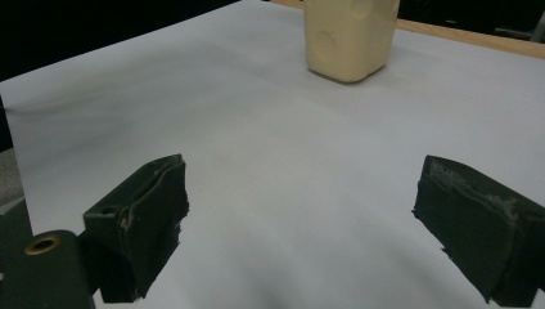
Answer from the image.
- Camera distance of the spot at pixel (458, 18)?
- Somewhere near 162.5 cm.
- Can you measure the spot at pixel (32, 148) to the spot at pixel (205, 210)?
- Straight line: 22.6 cm.
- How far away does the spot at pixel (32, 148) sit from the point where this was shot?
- 29.6 cm, roughly.
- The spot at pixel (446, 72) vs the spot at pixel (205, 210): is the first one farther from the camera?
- Yes.
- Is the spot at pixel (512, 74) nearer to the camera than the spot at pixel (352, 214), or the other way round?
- I'd say the spot at pixel (352, 214).
